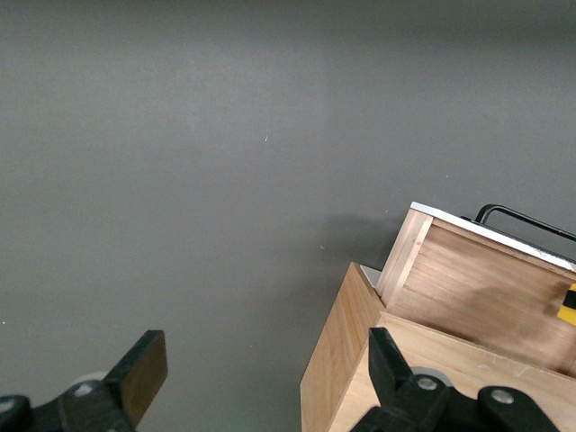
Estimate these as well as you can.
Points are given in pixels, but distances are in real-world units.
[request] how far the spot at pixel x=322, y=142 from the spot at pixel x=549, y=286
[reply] 384 mm
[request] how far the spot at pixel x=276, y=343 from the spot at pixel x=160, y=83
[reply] 489 mm
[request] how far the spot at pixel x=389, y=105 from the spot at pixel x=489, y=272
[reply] 291 mm
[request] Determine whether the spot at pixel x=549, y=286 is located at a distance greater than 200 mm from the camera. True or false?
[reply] true
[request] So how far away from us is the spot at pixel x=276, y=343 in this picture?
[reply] 641 mm
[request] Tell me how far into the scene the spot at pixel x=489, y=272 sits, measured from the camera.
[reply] 469 mm
